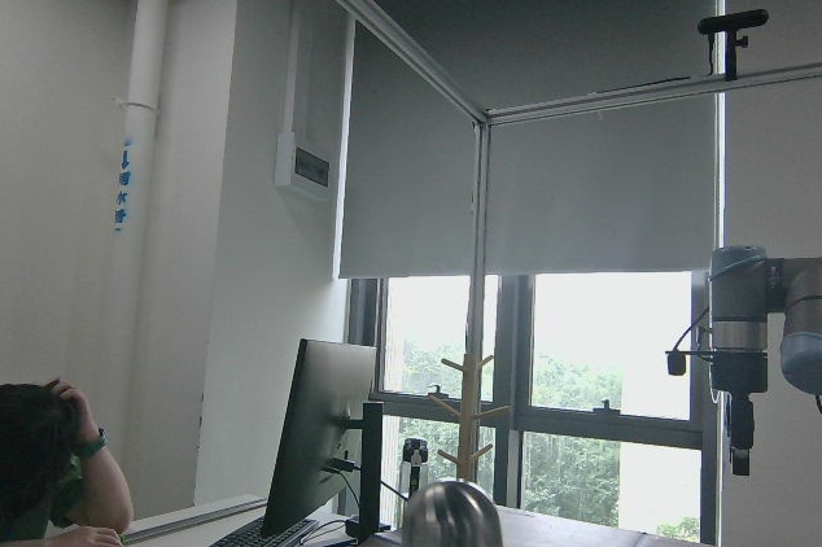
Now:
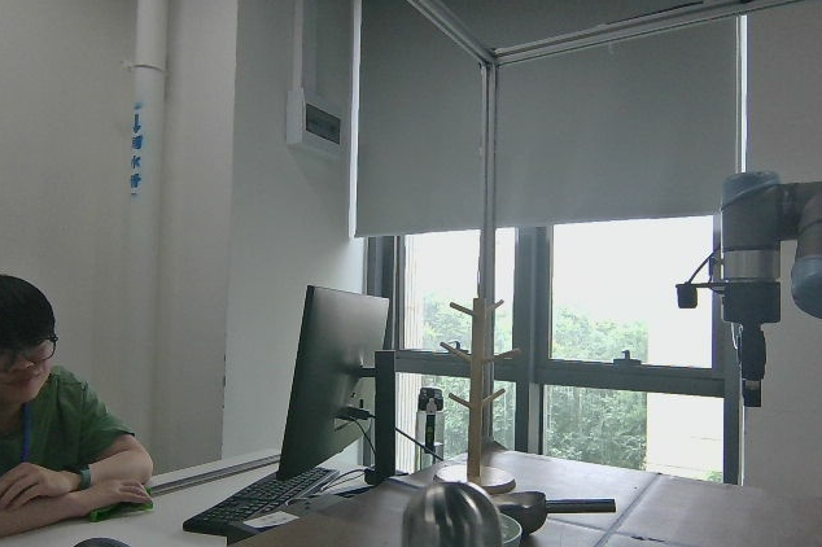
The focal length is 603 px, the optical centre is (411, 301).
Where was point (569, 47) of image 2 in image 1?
[560, 111]
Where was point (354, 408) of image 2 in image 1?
[340, 460]
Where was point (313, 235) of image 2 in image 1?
[297, 275]
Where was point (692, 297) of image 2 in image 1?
[682, 365]
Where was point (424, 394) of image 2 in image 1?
[409, 445]
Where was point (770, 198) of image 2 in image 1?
[758, 272]
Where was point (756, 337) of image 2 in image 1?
[745, 407]
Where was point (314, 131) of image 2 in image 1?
[303, 174]
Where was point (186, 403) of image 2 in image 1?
[159, 443]
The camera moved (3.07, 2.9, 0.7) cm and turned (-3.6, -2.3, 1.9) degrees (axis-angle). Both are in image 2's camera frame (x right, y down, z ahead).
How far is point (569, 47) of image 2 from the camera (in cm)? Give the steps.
Same point in image 1: (560, 111)
Lens distortion: small
With the camera's turn undone = (560, 111) rotated by (3.6, 2.3, -1.9) degrees = (582, 61)
Parallax in y = 61 - 47 = 14 px
Pixels from centre = 61 - 301 = -240 px
Depth = (focal length × move down - pixels from centre × move ahead) / parallax = (603 × 2.9 - (-240) × 0.7) / 14 = (1748.7 - (-168)) / 14 = 1916.7 / 14 = 136.9 cm
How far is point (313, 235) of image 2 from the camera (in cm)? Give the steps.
Same point in image 1: (297, 275)
Lens distortion: small
With the camera's turn undone = (297, 275) rotated by (3.6, 2.3, -1.9) degrees = (320, 241)
Parallax in x = 320 - 313 = 7 px, too small to triangulate
Depth by eye ≈ 277.2 cm
